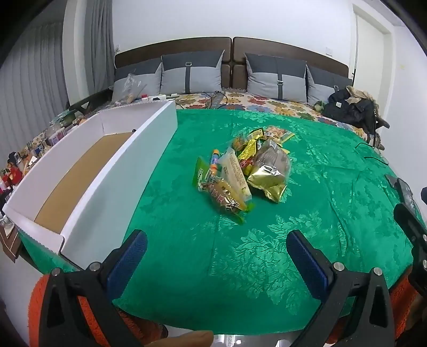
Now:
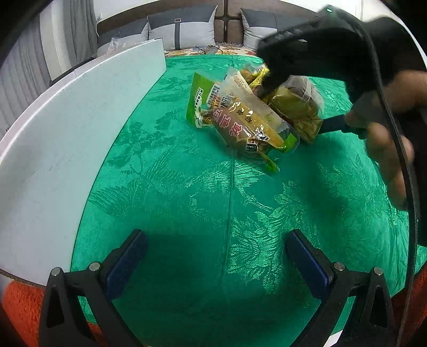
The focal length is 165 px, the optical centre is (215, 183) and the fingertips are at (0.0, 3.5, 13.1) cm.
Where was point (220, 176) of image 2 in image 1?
[210, 224]
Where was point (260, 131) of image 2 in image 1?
[234, 200]
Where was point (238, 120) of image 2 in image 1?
[222, 193]
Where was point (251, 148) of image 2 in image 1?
[228, 210]
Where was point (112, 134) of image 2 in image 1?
[142, 188]
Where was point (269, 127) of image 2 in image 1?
[239, 198]
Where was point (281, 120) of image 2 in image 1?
[249, 193]
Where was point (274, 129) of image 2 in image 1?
[243, 199]
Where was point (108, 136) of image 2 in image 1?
[139, 190]
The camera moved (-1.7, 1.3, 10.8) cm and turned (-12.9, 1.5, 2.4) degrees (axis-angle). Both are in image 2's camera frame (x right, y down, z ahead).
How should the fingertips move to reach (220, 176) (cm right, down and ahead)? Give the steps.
In image 1: (210, 224)
Lens distortion: small
Corrected for the turn = (210, 224) rotated by (12.9, -1.5, -2.4) degrees = (207, 186)
Parallax in x = 207 − 220 = -13 px
Pixels from centre = 207 − 215 = -8 px
Depth = (focal length × move right − pixels from centre × move ahead) ÷ parallax = (165 × (-1.7) − (-8) × 10.8) ÷ (-13) = (-280.5 − (-86.4)) ÷ (-13) = -194.1 ÷ (-13) = 14.9 cm
Right of the camera = (x − centre x) × depth ÷ focal length = (220 − 215) × 14.9 ÷ 165 = 0.5 cm
Down from the camera = (y − centre y) × depth ÷ focal length = (176 − 183) × 14.9 ÷ 165 = -0.6 cm
Offset = (right, down, depth) − fingertips = (0.5, -0.6, 14.9) − (0.0, 3.5, 13.1) = (0.5, -4.1, 1.8) cm
Between the fingers? no
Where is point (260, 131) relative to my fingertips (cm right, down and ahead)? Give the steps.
In image 1: (234, 200)
Lens distortion: too large to triangulate
Estimated depth ≈ 13.1 cm
Right of the camera ≈ 3.8 cm
Down from the camera ≈ -4.4 cm
Offset = (right, down, depth) − fingertips = (3.8, -4.4, 13.1) − (0.0, 3.5, 13.1) = (3.8, -7.9, 0.0) cm
Between the fingers? no
